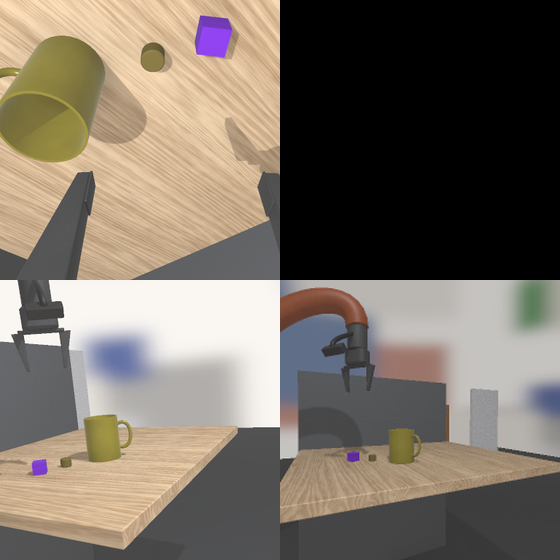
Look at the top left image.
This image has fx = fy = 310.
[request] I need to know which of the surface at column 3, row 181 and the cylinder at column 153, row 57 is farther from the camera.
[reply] surface at column 3, row 181
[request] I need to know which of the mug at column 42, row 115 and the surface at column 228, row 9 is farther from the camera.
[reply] mug at column 42, row 115
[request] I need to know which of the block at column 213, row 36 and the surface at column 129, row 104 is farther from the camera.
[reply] surface at column 129, row 104
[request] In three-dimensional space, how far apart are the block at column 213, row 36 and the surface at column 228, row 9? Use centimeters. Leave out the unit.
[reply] 3.9
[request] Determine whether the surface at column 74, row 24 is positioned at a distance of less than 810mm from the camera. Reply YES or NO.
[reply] YES
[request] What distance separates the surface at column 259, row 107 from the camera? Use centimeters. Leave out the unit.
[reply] 40.6
